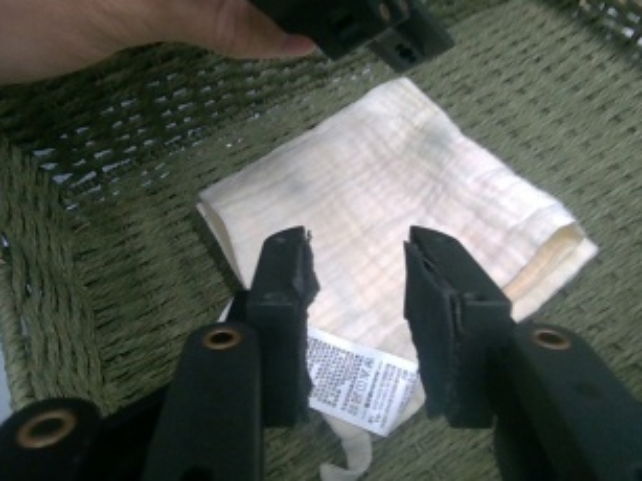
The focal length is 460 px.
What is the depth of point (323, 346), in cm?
18.2
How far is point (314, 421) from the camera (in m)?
0.196
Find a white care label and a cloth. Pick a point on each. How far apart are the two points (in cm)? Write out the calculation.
White care label: pixel (358, 377), depth ≈ 17.4 cm
Cloth: pixel (400, 197), depth ≈ 22.8 cm
Offset across the image ≈ 7.8 cm
Depth offset = 22.8 - 17.4 = 5.4 cm
Total distance = √(offset across the image² + depth offset²) = √(7.8² + 5.4²) = 9.5 cm
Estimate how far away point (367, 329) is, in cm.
19.7
